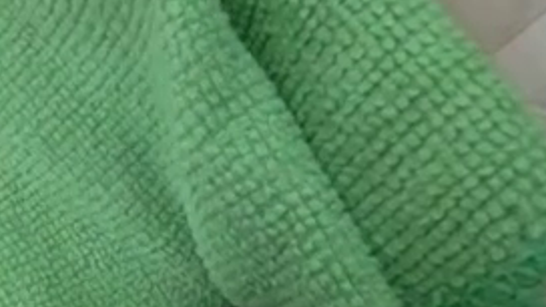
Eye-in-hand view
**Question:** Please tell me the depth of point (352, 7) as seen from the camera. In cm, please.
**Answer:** 9.9 cm.

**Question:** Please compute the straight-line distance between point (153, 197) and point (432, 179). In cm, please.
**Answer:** 4.6 cm.

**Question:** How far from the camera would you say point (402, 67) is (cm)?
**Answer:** 9.6 cm.

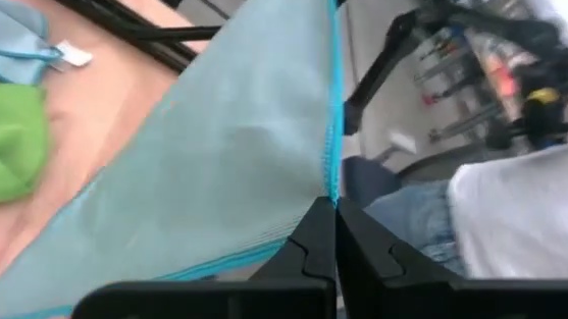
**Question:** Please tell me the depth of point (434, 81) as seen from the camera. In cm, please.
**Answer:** 429.8 cm.

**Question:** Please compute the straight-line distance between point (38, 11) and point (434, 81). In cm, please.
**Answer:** 455.8 cm.

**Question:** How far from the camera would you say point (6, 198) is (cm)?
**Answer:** 42.3 cm.

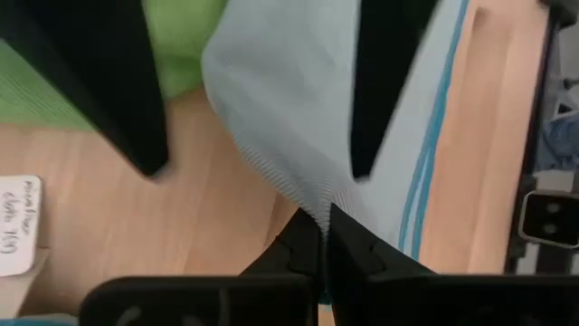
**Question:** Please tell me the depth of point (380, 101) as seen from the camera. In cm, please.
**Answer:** 6.4 cm.

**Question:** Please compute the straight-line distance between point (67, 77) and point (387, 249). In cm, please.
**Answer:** 8.9 cm.

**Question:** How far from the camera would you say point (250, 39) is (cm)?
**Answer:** 18.1 cm.

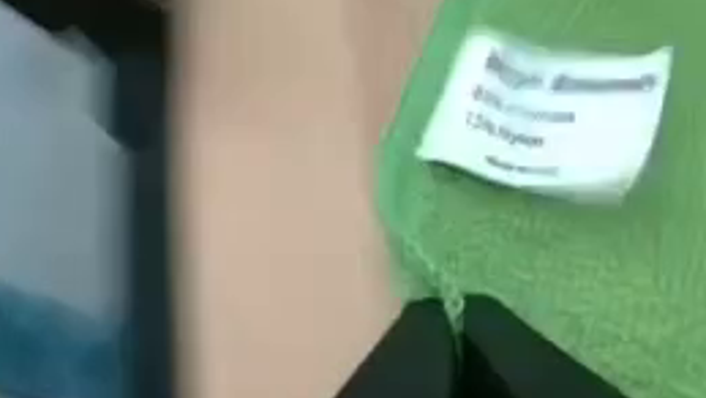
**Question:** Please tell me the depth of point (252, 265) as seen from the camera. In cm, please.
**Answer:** 18.9 cm.

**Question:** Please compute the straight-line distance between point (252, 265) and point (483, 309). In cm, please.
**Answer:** 9.5 cm.

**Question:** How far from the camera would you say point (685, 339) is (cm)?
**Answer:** 13.4 cm.

